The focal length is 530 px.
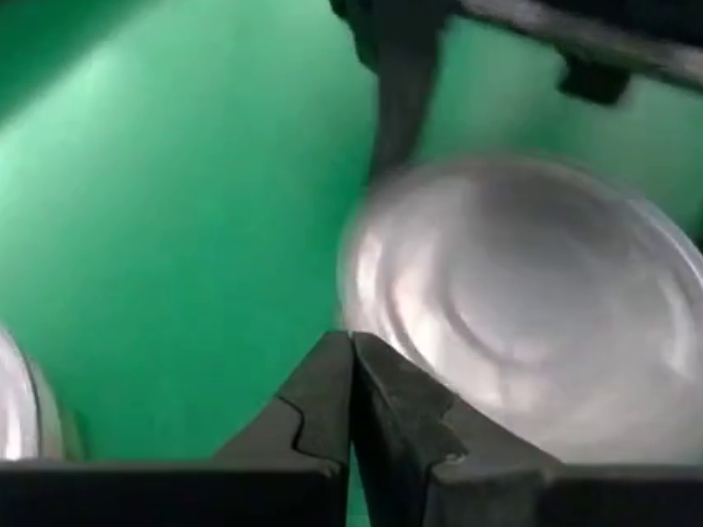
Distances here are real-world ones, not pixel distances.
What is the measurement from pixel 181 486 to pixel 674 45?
15.3cm

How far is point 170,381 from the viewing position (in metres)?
0.138

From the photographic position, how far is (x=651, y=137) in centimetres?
20.6

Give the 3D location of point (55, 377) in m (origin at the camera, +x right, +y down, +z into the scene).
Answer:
(-0.079, 0.031, 0.136)

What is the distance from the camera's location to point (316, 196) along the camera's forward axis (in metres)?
0.179

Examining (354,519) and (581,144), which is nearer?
(354,519)

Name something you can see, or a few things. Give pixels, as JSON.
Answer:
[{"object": "tin", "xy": [542, 307]}]

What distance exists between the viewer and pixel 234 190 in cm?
17.9

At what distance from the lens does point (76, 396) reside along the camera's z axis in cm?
13.3

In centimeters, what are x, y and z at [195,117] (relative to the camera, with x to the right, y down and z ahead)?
(-6.0, -5.5, 19.8)

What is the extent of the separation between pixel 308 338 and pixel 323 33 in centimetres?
14.8

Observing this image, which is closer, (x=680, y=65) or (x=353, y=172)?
(x=680, y=65)

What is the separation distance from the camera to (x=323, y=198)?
17.8cm

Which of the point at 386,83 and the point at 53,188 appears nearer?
the point at 386,83

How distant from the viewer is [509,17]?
143 millimetres

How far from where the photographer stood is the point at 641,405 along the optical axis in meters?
0.098

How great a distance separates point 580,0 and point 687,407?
0.099 m

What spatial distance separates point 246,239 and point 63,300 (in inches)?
2.24
